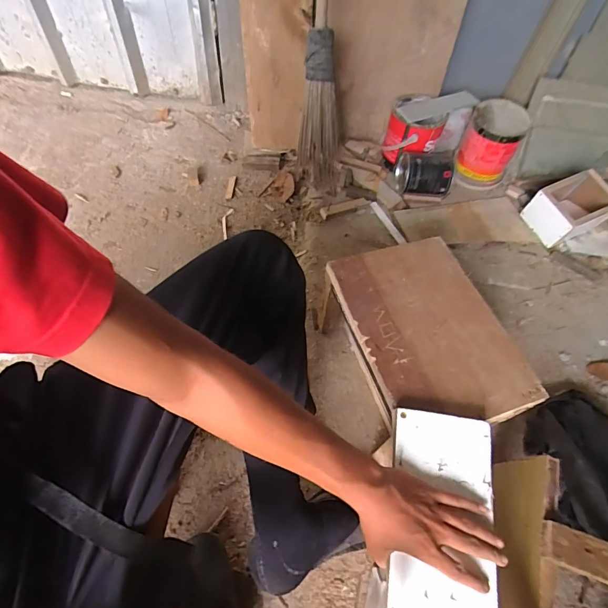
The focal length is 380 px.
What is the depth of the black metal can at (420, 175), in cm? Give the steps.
Opposite edges: (393, 172), (454, 172)
Physical size ~ 16.5 cm
Size in pixels = 454 - 393 = 61 px
Depth = focal length * physical size / size in pixels = 380 * 16.5 / 61 = 102.8 cm
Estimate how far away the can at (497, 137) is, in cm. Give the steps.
Opposite edges: (509, 100), (471, 188)
Physical size ~ 27.2 cm
Size in pixels = sqrt((509 - 471)**2 + (188 - 100)**2) = 96 px
Depth = focal length * physical size / size in pixels = 380 * 27.2 / 96 = 107.7 cm
